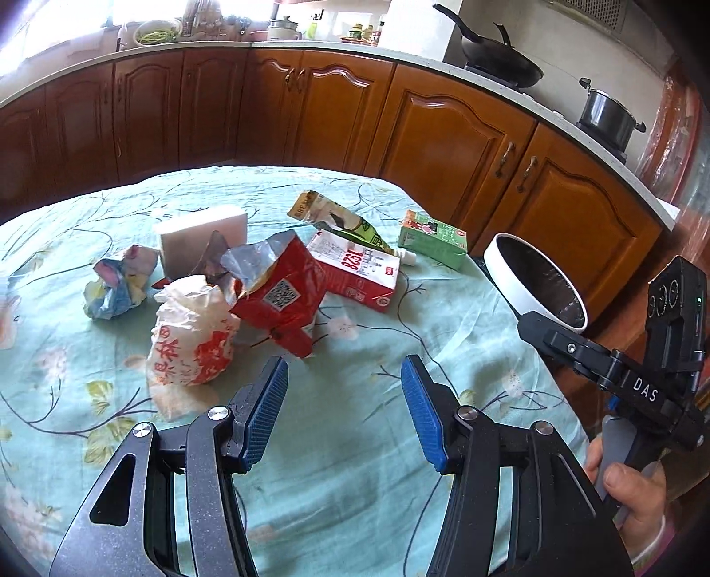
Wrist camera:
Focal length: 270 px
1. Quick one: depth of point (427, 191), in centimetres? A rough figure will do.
It's 77 centimetres away.
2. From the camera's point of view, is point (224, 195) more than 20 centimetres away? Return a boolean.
true
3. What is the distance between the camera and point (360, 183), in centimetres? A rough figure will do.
42 centimetres from the camera.
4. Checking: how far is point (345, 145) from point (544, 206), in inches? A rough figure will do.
Just about 27 inches.
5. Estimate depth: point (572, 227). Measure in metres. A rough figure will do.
I'd say 0.51 metres.
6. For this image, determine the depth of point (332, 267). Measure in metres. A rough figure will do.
About 0.23 metres.
